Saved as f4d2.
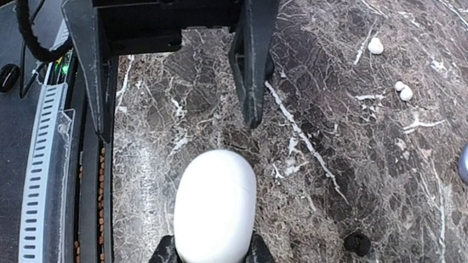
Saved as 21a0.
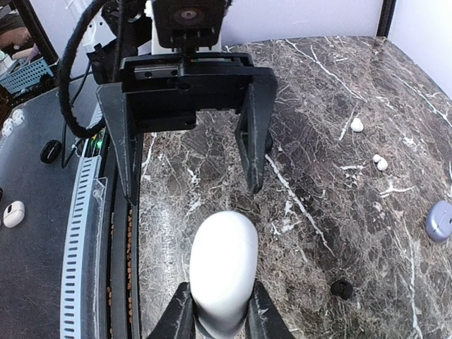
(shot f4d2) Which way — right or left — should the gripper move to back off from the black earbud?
Left
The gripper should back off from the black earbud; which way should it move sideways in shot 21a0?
Left
